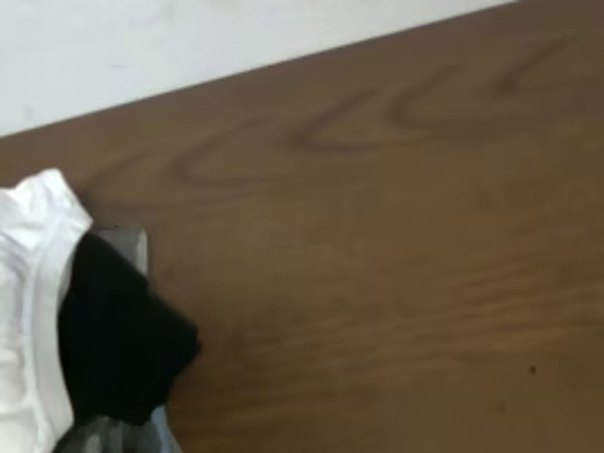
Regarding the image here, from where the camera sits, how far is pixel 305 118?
0.68 meters

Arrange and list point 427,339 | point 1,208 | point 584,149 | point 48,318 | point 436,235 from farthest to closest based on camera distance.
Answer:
point 584,149
point 436,235
point 427,339
point 1,208
point 48,318

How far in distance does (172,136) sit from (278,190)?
11.8cm

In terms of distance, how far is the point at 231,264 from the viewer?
58.8 centimetres

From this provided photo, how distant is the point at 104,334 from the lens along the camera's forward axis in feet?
1.50

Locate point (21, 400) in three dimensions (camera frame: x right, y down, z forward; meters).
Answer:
(-0.158, 0.097, 0.392)

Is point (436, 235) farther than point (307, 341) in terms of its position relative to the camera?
Yes

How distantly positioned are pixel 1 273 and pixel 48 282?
0.03m

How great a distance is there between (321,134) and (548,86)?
0.698ft

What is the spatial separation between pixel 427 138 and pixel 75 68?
0.32 m

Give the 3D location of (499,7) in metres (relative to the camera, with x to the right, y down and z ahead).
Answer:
(0.193, -0.215, 0.767)

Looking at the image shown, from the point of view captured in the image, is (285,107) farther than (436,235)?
Yes

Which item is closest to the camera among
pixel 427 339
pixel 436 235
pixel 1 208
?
pixel 1 208

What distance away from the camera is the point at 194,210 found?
62.0cm

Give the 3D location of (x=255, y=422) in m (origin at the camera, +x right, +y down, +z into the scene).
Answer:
(-0.033, 0.139, 0.507)

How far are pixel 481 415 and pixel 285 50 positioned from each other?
1.280 feet

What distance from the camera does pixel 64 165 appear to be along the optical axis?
653mm

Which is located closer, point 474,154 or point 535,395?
point 535,395

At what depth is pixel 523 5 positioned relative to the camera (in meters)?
0.77

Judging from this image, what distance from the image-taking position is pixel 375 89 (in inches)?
27.65

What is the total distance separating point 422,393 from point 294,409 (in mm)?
92

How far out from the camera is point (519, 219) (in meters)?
0.61

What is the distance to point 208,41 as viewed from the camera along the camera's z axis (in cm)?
67.9
